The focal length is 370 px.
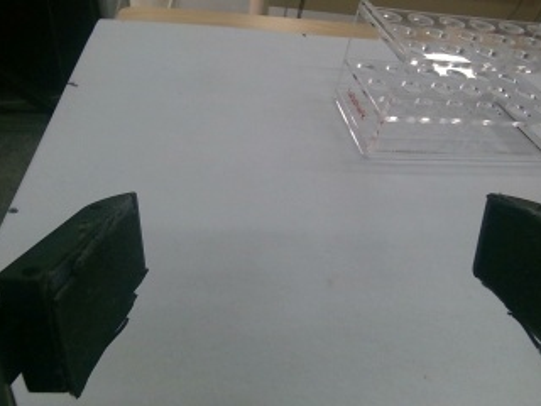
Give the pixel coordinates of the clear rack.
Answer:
(462, 85)

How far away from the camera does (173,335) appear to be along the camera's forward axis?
14.7 cm

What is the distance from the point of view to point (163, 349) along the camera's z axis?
0.14 meters

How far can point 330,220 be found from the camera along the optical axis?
204 millimetres

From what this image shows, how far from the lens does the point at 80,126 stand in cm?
23.4

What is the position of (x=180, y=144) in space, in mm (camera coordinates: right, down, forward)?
(-57, -37, 234)

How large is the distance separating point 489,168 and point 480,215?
56 mm

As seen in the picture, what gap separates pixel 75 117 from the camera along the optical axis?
239 millimetres

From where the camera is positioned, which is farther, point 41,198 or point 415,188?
point 415,188

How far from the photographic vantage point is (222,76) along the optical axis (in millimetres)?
303

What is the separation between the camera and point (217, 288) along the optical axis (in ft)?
0.54

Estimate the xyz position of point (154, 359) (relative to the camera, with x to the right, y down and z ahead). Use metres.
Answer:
(-0.044, 0.060, 0.140)

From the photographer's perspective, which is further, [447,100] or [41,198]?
[447,100]

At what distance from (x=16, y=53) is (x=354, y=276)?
1319 millimetres

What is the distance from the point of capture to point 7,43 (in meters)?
1.07

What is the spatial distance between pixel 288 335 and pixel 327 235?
0.201 ft

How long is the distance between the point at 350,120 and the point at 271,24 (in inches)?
9.25
